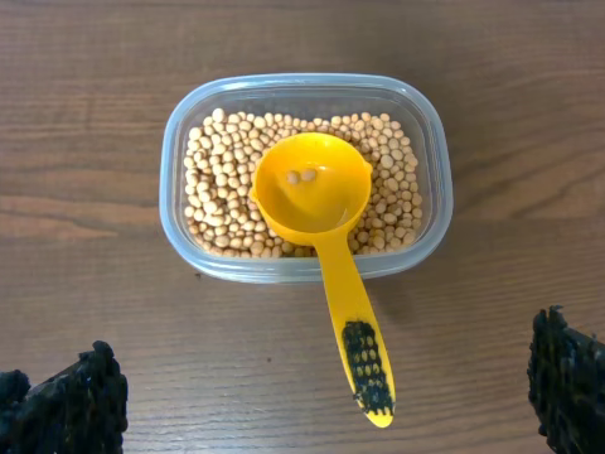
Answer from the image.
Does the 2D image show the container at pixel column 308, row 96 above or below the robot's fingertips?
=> above
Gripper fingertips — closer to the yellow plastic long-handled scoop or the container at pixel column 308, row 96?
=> the yellow plastic long-handled scoop
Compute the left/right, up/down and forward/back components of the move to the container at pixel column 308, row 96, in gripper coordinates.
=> 0.3 cm left / 3.9 cm up / 18.8 cm forward
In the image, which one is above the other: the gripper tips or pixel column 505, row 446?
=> the gripper tips
